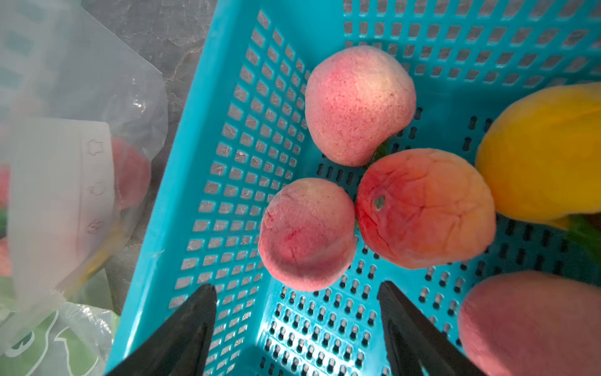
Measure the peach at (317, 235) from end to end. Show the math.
Physical size ~ 6.1 cm
Endpoints: (260, 229), (356, 240)
Size in pixels = sqrt((356 - 260)**2 + (240 - 229)**2) = 97 px
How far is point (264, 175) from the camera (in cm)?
15.3
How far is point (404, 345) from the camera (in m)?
0.074
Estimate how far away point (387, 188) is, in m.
0.115
